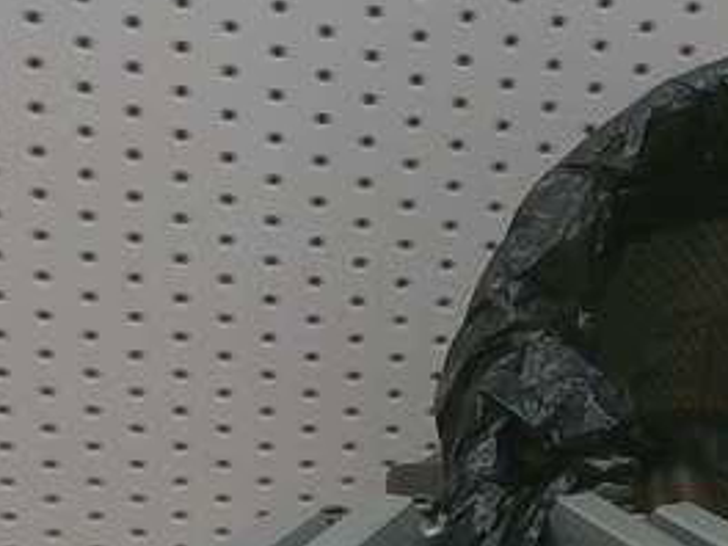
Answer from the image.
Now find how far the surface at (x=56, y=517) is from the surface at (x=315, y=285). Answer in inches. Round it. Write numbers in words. six inches
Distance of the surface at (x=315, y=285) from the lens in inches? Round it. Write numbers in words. seventeen inches
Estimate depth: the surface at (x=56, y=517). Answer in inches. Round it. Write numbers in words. seventeen inches
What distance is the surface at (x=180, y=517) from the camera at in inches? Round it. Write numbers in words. eighteen inches
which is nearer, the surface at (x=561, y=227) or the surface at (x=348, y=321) the surface at (x=561, y=227)
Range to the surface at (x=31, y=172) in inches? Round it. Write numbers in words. fifteen inches
